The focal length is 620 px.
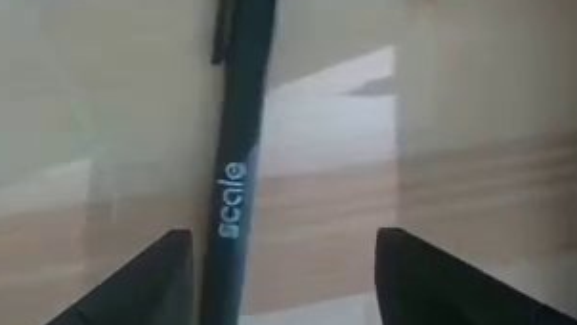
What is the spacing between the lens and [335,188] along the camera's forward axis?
16.1cm

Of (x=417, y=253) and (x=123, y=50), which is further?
(x=123, y=50)

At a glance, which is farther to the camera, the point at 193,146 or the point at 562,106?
the point at 562,106

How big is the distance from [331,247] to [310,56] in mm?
50

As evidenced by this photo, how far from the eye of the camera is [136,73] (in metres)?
0.138

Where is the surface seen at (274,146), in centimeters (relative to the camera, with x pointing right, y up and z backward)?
(-0.4, 0.4, -15.3)

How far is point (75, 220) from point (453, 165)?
0.326 feet

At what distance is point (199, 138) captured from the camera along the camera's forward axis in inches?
5.77

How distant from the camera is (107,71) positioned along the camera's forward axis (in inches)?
5.35

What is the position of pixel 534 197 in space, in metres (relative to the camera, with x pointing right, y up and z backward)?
(0.069, -0.010, -0.183)

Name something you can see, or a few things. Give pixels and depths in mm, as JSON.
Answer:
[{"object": "black pen", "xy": [239, 159], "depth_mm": 146}]

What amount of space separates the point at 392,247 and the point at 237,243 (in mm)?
57

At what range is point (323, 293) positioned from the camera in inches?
6.57

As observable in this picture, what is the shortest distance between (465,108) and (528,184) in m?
0.031

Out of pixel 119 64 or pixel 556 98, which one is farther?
pixel 556 98

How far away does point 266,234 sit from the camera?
157 millimetres

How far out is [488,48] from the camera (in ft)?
0.550

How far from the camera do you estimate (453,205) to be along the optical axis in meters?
0.175
